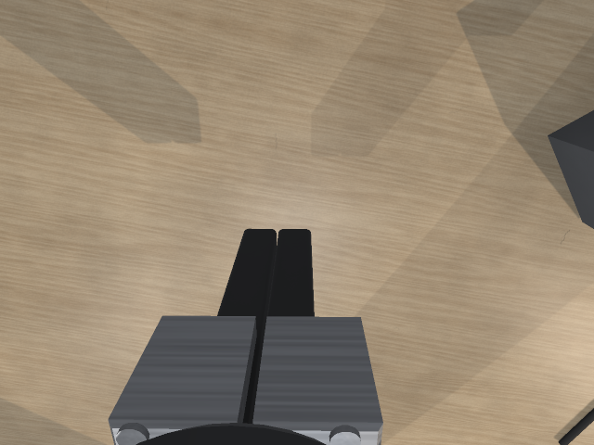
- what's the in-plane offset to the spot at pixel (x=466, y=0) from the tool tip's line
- That's 79 mm to the right and 95 mm up.
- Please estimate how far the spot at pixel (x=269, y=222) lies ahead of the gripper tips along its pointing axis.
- I'd say 46 mm.
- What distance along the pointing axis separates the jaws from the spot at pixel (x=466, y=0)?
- 47 mm ahead.
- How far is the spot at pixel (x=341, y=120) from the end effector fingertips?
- The fingertips are 71 mm from the spot at pixel (x=341, y=120).
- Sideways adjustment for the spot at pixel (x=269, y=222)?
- Close to 7 mm to the left.
